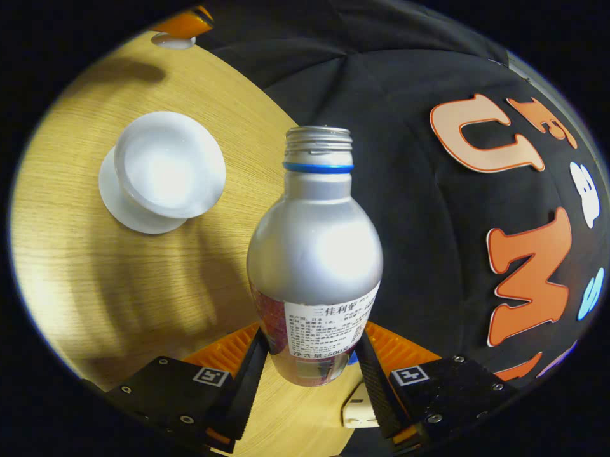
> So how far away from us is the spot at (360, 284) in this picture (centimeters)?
Somewhere near 7.6 centimeters.
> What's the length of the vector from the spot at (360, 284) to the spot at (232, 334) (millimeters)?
I'd say 97 millimeters.
